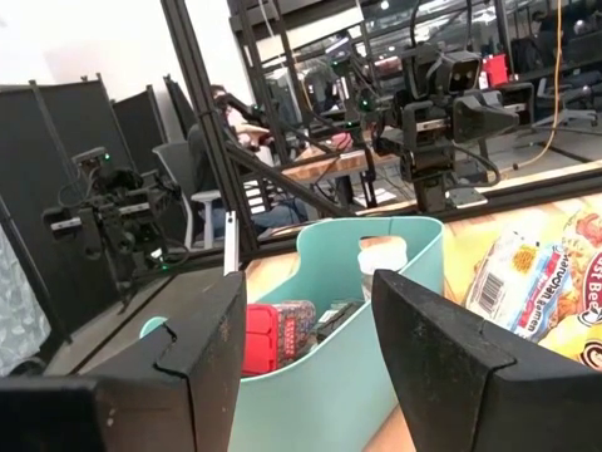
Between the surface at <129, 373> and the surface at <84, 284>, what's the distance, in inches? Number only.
131.0

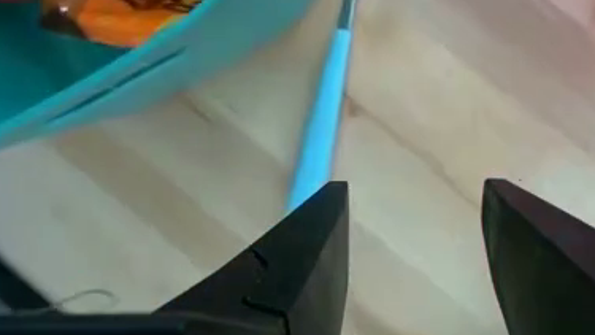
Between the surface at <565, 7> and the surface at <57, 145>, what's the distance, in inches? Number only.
10.4

